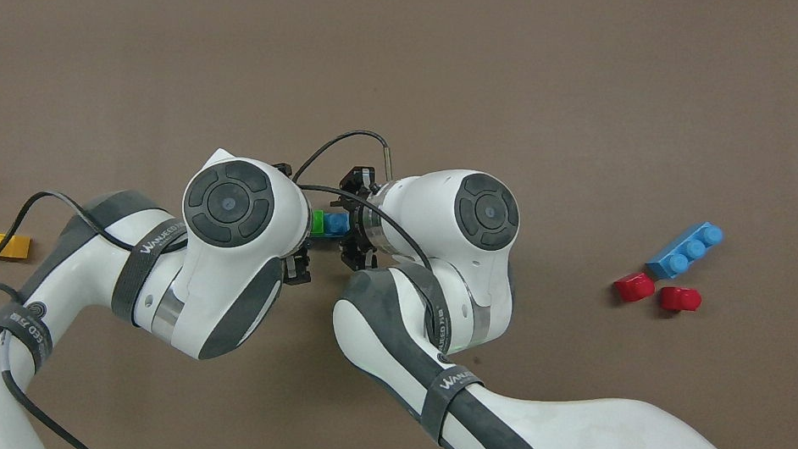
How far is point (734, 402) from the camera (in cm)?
82.8
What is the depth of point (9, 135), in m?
0.88
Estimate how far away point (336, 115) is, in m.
0.88
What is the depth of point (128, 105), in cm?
87.6
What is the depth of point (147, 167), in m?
0.87
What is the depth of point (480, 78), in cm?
88.2
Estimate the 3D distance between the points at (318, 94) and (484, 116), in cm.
25.4
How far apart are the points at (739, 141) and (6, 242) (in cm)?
107.4
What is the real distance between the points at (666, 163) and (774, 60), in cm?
23.4
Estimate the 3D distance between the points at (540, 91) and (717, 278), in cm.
37.5
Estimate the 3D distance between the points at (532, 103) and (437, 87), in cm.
14.6
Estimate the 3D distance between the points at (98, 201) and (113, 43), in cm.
49.3
